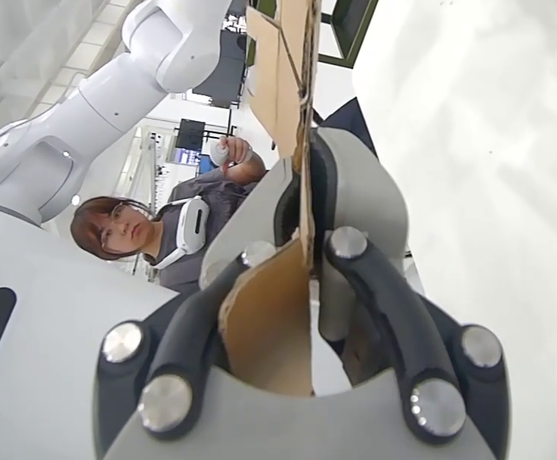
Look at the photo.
1. How far away does the spot at (x=6, y=390) sit from the point where this was shot?
14.0 inches.
2. camera to the spot at (x=450, y=223) distance pls
15.4 inches.
3. Could you estimate how far the spot at (x=140, y=104) is from the camera?
19.8 inches.
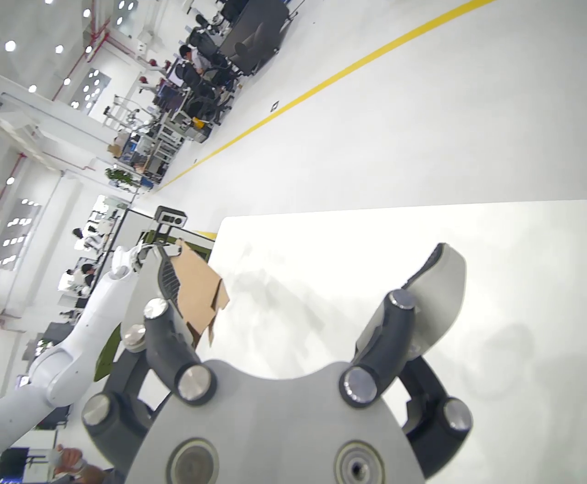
4. How far away does the spot at (x=447, y=351) sit from the point where this was shot?
9.7 inches.
5. camera to the spot at (x=457, y=71) distance pls
39.6 inches.
6. Could you estimate how far the spot at (x=313, y=201) is from the camera?
57.5 inches.
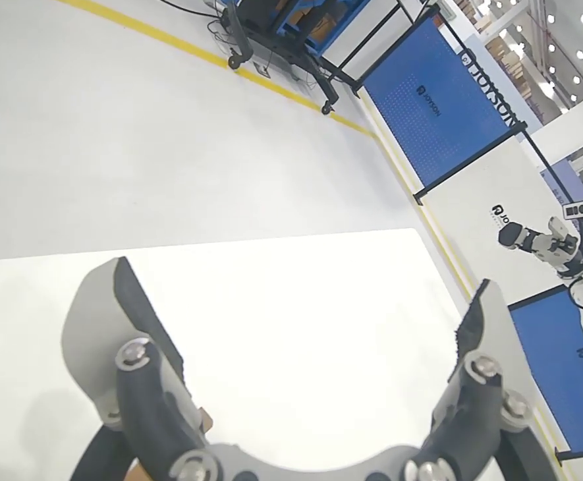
7. How far away does the spot at (x=569, y=56) sit from the point where this was shot?
178.8 inches.
8. camera to the spot at (x=44, y=56) distance pls
45.1 inches.
9. Could you estimate how far the spot at (x=470, y=159) is from the camera?
119.8 inches.
